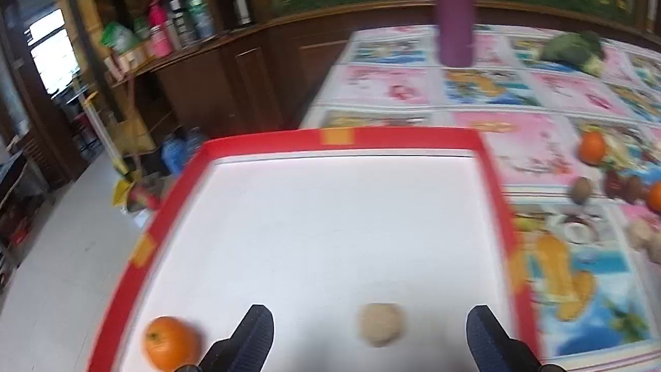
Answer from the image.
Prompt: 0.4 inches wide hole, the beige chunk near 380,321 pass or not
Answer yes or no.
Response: No

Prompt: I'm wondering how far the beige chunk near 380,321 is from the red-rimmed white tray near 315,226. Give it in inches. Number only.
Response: 3.7

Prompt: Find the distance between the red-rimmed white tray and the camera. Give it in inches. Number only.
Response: 9.0

